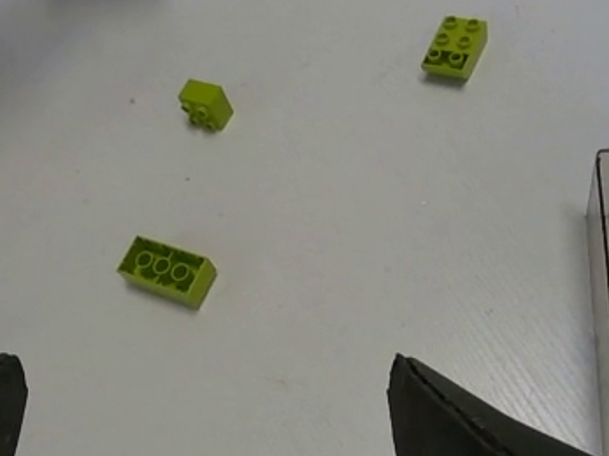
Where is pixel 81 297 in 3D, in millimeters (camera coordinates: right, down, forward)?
(-170, 53, 508)

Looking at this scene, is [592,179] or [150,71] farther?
[150,71]

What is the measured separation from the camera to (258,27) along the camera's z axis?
60.9 cm

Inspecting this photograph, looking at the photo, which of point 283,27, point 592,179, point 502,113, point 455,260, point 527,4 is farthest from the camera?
point 283,27

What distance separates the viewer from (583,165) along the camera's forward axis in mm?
467

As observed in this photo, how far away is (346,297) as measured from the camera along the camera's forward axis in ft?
1.500

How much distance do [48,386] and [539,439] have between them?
442 mm

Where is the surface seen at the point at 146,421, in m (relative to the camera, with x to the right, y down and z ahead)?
(-0.106, 0.130, 0.443)

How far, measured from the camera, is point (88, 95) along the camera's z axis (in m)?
0.622

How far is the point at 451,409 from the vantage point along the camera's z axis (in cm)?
11.3

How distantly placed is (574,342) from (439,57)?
0.738 ft

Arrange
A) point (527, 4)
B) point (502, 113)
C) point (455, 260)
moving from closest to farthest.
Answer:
1. point (455, 260)
2. point (502, 113)
3. point (527, 4)

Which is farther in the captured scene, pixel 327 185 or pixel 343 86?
pixel 343 86

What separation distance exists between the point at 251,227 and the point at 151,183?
0.334 ft

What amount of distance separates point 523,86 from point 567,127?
4.6cm

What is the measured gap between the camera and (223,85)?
585 millimetres

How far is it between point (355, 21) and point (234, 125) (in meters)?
0.131

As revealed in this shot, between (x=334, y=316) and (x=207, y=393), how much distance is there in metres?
0.098

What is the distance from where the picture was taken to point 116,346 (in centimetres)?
47.9

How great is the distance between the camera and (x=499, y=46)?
534 millimetres

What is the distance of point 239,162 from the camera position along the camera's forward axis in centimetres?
53.8

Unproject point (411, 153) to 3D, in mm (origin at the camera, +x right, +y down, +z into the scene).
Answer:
(74, -51, 504)

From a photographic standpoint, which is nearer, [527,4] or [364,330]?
[364,330]
